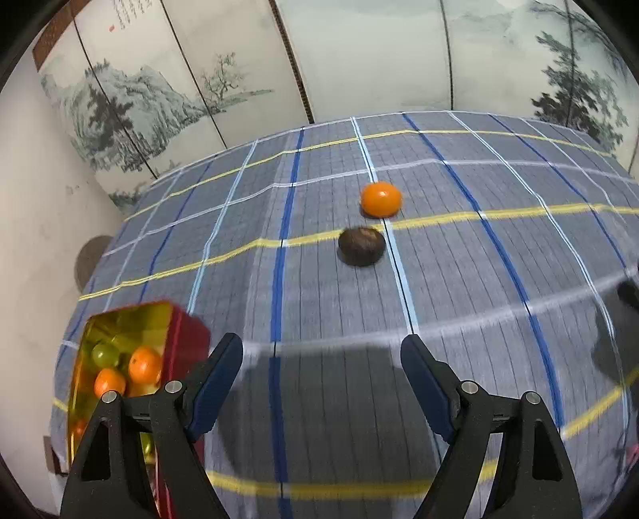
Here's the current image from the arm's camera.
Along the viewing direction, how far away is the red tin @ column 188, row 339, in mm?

The camera is 169 mm from the red tin @ column 188, row 339.

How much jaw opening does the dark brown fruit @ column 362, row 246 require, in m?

Around 0.040 m, I'd say.

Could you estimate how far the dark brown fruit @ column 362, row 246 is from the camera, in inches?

Looks like 7.4 in.

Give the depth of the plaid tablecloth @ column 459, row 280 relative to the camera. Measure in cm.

The plaid tablecloth @ column 459, row 280 sits about 17.3 cm away.

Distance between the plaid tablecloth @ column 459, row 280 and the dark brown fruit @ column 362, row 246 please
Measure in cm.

Just about 8.5 cm.

